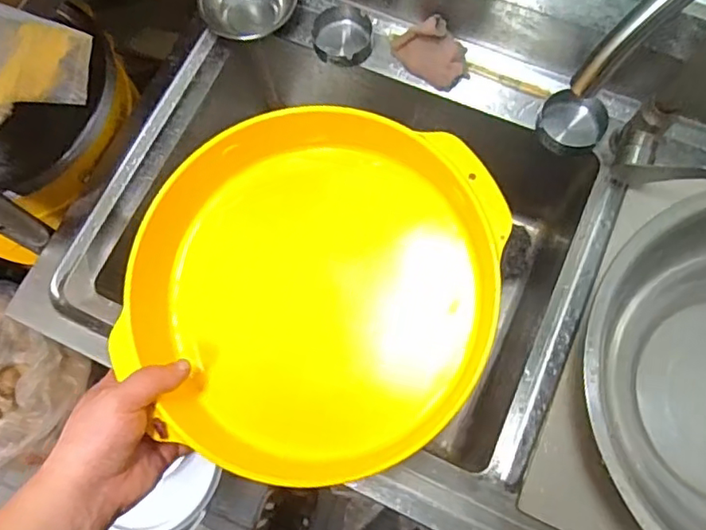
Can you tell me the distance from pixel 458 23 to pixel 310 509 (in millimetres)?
1049

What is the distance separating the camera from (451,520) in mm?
580

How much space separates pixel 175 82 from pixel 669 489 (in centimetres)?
73.1

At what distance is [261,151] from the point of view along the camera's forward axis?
519mm

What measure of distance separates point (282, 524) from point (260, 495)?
104mm

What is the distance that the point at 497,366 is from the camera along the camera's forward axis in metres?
0.849

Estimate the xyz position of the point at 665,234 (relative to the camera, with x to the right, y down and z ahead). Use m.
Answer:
(0.296, -0.029, 0.544)

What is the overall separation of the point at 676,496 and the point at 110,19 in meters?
1.138

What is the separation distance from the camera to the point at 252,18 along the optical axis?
0.783 metres

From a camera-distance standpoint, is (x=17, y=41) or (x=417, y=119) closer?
(x=17, y=41)

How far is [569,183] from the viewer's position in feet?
2.601

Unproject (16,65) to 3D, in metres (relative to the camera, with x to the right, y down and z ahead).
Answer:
(-0.242, -0.143, 0.407)

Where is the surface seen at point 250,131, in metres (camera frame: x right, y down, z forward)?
(-0.090, -0.118, 0.501)

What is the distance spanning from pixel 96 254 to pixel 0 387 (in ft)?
2.213

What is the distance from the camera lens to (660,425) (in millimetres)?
590

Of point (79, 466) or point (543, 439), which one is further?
point (543, 439)

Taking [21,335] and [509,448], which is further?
[21,335]

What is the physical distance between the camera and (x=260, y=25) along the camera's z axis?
0.787 meters

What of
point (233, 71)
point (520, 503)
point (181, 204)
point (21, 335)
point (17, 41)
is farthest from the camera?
point (21, 335)

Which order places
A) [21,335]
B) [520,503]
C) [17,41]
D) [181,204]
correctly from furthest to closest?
[21,335] > [520,503] > [181,204] > [17,41]

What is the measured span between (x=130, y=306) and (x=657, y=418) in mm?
527

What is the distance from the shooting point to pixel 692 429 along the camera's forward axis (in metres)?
0.587

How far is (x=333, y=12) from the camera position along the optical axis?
0.744 m
